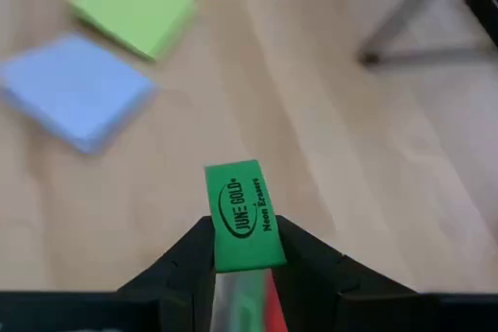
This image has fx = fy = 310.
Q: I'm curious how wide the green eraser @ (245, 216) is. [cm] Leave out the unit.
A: 1.9
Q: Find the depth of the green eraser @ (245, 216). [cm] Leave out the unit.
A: 9.9
